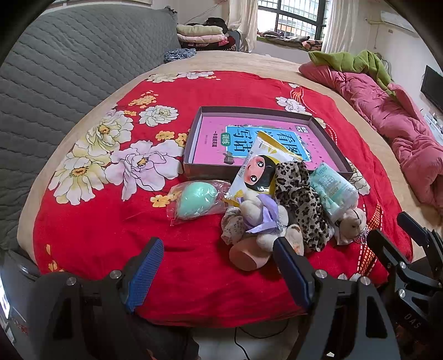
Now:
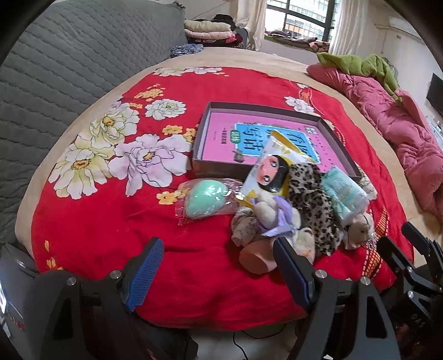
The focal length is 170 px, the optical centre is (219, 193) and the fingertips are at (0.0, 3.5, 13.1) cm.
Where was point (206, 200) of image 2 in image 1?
[195, 201]
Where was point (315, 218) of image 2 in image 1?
[302, 215]
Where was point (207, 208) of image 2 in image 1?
[197, 208]
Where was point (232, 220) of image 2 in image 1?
[222, 219]
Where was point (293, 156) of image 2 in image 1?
[280, 155]
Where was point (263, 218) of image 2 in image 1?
[248, 216]
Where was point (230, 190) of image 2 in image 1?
[219, 191]
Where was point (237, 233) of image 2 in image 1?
[226, 232]
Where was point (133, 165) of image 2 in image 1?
[128, 171]
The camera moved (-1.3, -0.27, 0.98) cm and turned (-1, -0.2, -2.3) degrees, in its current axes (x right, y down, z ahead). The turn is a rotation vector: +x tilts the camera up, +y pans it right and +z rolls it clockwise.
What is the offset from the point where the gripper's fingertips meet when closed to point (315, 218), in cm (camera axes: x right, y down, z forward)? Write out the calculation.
In image 1: (302, 215)
Lens distortion: too large to triangulate
Depth by eye ≈ 17.4 cm
Right of the camera ≈ 11.1 cm
Down from the camera ≈ 2.9 cm
Offset = (right, down, depth) - fingertips = (11.1, 2.9, 17.4) - (0.0, 3.5, 13.1) = (11.1, -0.6, 4.3) cm
Would the fingertips close on that exact spot? no
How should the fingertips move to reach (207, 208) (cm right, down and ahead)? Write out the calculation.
In image 1: (197, 208)
Lens distortion: small
Without the rotation = (197, 208) rotated by (1, 0.2, 2.3) degrees = (197, 204)
Parallax in x = 197 - 207 = -10 px
Pixels from centre = 197 - 219 = -22 px
Depth = (focal length * move right - pixels from centre * move ahead) / parallax = (170 * (-1.3) - (-22) * 0.98) / (-10) = (-221 - (-21.56)) / (-10) = -199.44 / (-10) = 19.9 cm
Right of the camera = (x - centre x) * depth / focal length = (207 - 219) * 19.9 / 170 = -1.4 cm
Down from the camera = (y - centre y) * depth / focal length = (208 - 193) * 19.9 / 170 = 1.8 cm
Offset = (right, down, depth) - fingertips = (-1.4, 1.8, 19.9) - (0.0, 3.5, 13.1) = (-1.4, -1.7, 6.8) cm
Would the fingertips close on that exact spot? no
